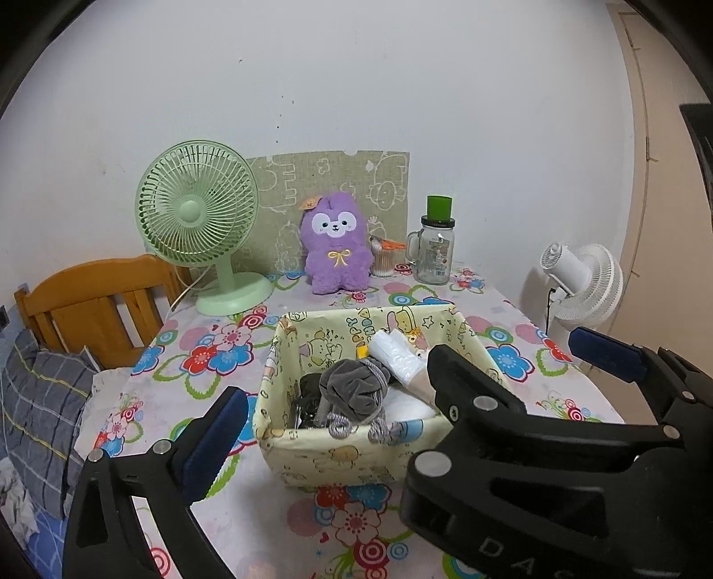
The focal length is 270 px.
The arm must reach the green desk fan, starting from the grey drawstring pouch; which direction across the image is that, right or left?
left
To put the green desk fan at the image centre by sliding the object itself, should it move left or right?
right
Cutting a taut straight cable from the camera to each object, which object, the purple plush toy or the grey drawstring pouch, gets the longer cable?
the purple plush toy
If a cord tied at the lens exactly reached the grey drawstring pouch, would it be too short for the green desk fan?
yes
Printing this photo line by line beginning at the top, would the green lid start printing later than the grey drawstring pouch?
no
